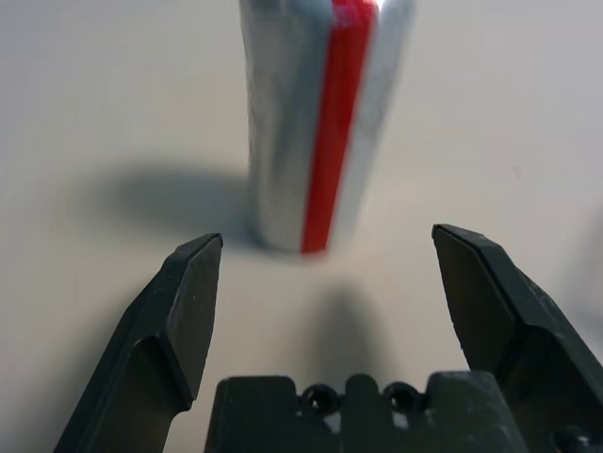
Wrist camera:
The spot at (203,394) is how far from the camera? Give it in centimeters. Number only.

12.2

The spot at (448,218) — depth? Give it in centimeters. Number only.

18.2

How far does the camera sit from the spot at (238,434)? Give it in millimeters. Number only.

56

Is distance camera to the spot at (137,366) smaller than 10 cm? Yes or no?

Yes

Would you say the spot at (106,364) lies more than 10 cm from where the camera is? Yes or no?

No

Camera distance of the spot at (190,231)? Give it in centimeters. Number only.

16.2

